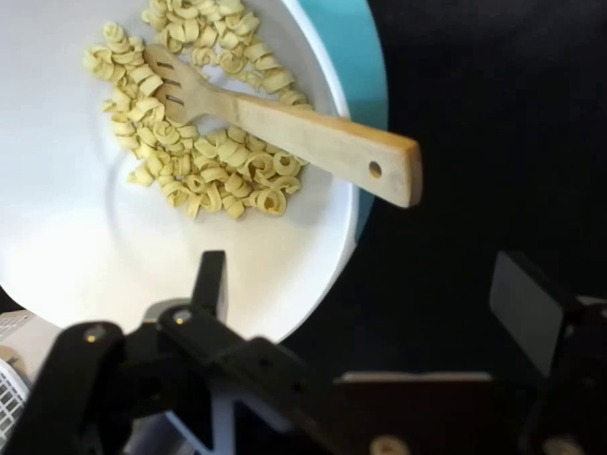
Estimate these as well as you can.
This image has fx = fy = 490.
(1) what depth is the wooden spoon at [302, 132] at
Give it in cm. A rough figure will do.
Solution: It's roughly 23 cm from the lens.
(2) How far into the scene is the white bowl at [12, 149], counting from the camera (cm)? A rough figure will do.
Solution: Its depth is about 35 cm.
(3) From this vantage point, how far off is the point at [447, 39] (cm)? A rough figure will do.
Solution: I'd estimate 33 cm.
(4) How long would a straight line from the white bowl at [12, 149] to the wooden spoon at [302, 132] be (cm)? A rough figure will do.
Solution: My estimate is 25 cm.
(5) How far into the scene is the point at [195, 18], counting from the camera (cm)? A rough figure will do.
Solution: Estimated at 36 cm.
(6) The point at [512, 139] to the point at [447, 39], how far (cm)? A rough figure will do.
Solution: I'd say 8 cm.
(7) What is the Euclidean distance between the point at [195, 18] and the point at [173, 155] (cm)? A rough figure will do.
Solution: 12 cm or so.
